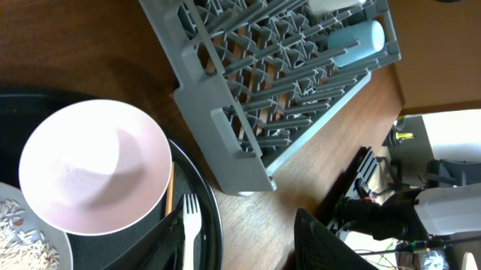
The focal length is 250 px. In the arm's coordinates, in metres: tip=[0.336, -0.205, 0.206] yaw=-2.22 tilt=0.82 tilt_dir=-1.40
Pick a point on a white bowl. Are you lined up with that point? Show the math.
White bowl: at (95, 160)
Where the gripper would land if it went straight down: (124, 182)
Gap right in the picture: about -0.028 m
Gap up in the picture: about 0.024 m
Picture right, in the arm's axes = (cos(yaw), sin(yaw)) = (cos(-2.22), sin(-2.22)) = (-0.605, -0.797)
Picture up, in the arm's axes = (-sin(yaw), cos(yaw)) = (0.797, -0.605)
Move = gap right * picture right + gap up * picture up = -0.028 * (-0.605, -0.797) + 0.024 * (0.797, -0.605) = (0.036, 0.008) m
Target = tip + move = (0.336, -0.205) + (0.036, 0.008) = (0.372, -0.197) m
Length of the move = sqrt(0.036^2 + 0.008^2) = 0.037 m
Lined up (within 0.02 m)? 0.037 >= 0.02, so no
